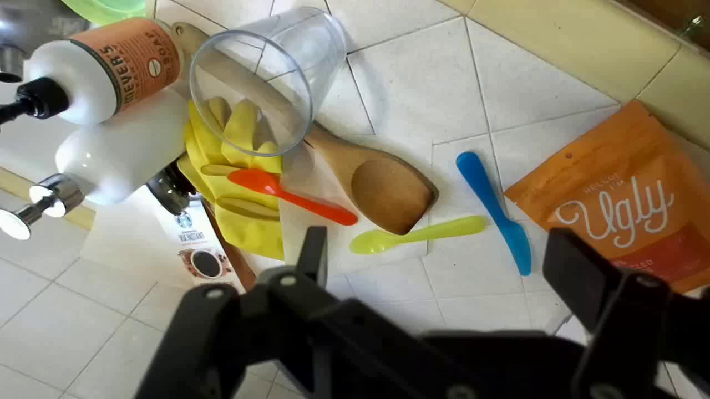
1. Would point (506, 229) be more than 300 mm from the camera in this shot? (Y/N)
Y
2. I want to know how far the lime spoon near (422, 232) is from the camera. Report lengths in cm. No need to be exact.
I'd estimate 46 cm.
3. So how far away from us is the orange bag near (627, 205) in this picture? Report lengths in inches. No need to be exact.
Close to 15 in.
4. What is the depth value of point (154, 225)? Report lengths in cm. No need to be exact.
57 cm.
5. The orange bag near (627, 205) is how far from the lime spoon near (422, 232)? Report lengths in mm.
I get 198 mm.
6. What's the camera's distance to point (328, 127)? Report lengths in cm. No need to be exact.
42 cm from the camera.
